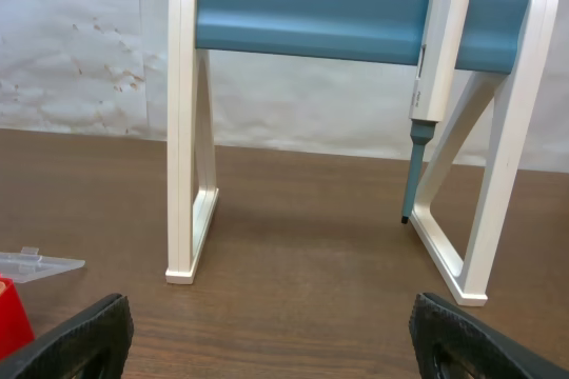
To center the stand located at [305, 26] on the tool axis, the gripper moves 2.2 centimeters to the right and 6.0 centimeters up.
To center the pipette located at [431, 95] on the tool axis, the gripper moves 11.9 centimeters to the right and 1.5 centimeters up.
Measured along the approach axis, the fingertips are short of the pipette located at [431, 95] by 19.6 centimeters.
